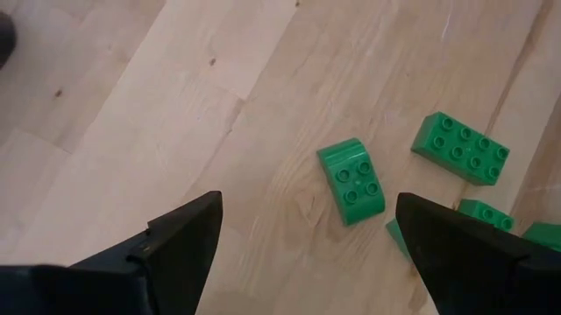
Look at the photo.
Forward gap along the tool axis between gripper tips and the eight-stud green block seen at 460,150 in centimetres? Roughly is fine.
11 cm
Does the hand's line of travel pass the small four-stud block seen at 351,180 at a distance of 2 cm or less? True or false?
false
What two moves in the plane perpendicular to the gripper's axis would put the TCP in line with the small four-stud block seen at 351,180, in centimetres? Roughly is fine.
right 4 cm / down 3 cm
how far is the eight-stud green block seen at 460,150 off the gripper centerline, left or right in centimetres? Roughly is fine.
right 12 cm
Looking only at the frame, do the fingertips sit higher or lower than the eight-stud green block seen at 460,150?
lower
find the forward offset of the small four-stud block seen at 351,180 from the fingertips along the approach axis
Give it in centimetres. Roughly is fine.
9 cm
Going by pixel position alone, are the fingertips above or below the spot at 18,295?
above
